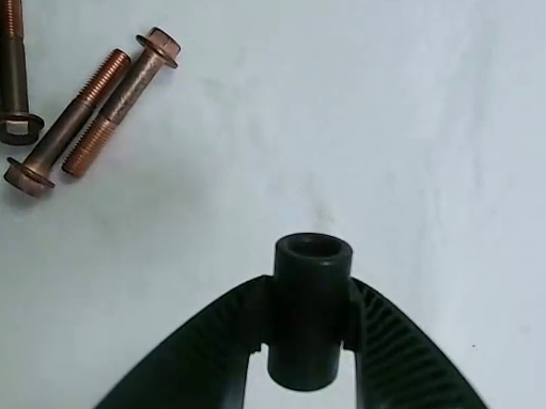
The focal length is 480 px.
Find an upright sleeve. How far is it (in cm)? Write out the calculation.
Location: (311, 309)
Endpoints: (304, 391), (314, 232)
Span in the image = √((314 − 304)² + (391 − 232)²) = 159 px
Actual span ≈ 4.4 cm
Depth = focal length × actual span / span in the image = 480 × 4.4 / 159 = 13.3 cm
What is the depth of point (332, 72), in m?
0.228
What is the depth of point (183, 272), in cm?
21.7
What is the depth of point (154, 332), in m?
0.214
